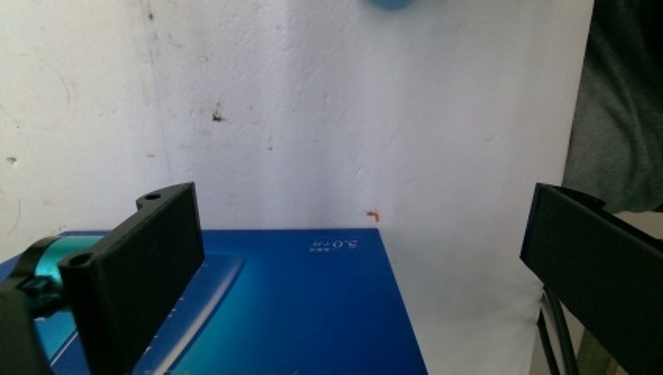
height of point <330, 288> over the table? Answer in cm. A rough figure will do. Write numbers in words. Eight centimetres
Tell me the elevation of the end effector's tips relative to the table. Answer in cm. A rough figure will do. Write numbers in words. Fourteen centimetres
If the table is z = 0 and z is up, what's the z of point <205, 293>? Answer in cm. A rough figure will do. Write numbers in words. Eight centimetres
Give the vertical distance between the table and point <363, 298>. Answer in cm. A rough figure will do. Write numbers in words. Nine centimetres
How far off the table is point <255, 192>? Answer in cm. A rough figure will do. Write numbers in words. Zero centimetres
